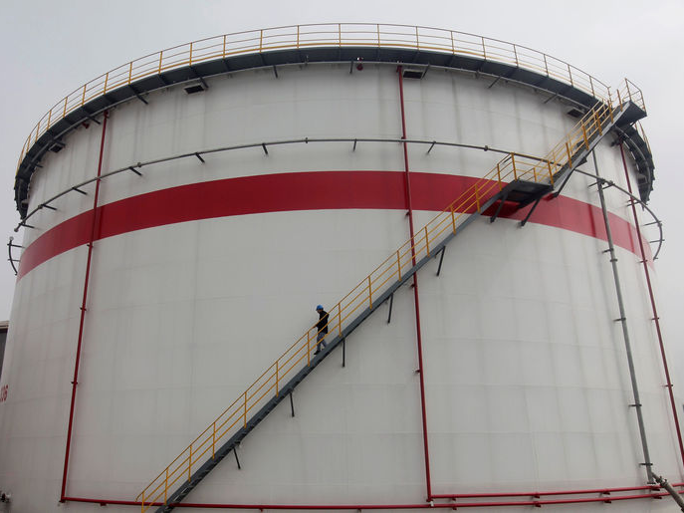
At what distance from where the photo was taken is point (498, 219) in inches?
529

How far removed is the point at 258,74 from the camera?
48.0 feet

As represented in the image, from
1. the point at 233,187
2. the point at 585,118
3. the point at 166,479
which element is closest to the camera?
the point at 166,479

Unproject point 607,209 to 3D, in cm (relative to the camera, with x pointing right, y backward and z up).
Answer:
(793, -1561, 140)

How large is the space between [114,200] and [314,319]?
7.00 metres

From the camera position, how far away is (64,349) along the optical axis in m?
14.3

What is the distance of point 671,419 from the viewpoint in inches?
563

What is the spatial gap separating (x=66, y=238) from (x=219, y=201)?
222 inches

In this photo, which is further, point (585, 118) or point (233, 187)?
point (585, 118)

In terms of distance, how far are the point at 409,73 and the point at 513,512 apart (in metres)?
11.1

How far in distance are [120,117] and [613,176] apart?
50.3 ft

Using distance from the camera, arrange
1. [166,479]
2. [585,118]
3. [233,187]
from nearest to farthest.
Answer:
1. [166,479]
2. [233,187]
3. [585,118]

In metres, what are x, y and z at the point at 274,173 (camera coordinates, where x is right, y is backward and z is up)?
(-1.72, -13.38, 2.10)

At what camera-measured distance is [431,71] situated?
48.0 ft

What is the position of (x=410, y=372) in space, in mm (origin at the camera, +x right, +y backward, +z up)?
(1541, -11779, -2586)

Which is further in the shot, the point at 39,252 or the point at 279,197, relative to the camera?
the point at 39,252

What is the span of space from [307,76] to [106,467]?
1103 centimetres

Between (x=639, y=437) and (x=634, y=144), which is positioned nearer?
(x=639, y=437)

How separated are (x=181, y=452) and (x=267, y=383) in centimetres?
240

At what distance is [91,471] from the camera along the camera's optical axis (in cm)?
1247

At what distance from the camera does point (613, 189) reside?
16.2 m

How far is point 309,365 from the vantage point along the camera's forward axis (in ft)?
37.0

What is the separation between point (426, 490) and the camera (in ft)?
36.0
